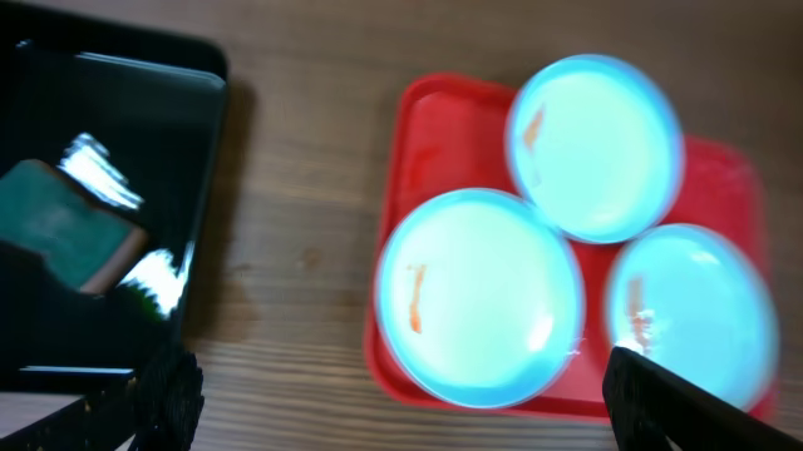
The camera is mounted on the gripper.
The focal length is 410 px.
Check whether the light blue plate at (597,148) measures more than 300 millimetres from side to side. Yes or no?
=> No
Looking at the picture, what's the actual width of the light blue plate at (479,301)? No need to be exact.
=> About 186 millimetres
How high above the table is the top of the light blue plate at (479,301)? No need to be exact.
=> About 18 millimetres
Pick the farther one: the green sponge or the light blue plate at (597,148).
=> The light blue plate
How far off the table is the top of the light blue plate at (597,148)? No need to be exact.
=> About 44 millimetres
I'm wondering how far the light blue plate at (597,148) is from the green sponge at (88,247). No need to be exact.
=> About 455 millimetres
